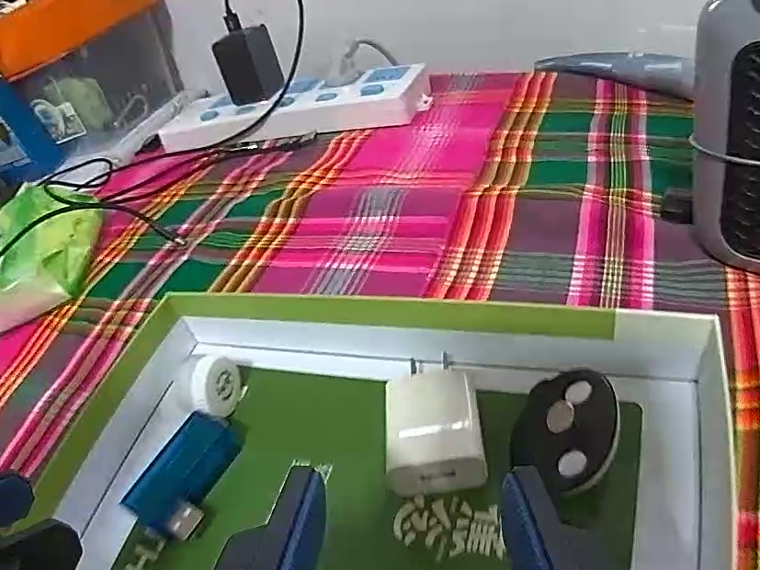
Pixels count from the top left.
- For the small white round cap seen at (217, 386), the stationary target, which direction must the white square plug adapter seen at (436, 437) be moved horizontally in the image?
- left
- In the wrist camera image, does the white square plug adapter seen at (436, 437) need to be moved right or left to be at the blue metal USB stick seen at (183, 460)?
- left
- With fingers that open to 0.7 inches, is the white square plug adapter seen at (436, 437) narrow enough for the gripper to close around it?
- no
